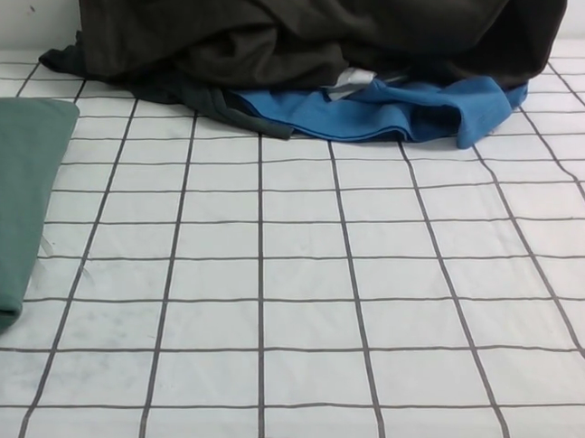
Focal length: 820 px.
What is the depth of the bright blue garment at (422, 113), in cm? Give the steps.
Actual size ≈ 17.0 cm
Opposite edges: (264, 117), (511, 111)
Size in pixels = √((511 − 264)² + (117 − 111)²) = 247 px
Depth = focal length × actual size / size in pixels = 820 × 17.0 / 247 = 56.4 cm
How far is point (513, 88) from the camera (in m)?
0.593
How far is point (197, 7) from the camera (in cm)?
59.5
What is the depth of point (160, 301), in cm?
40.9
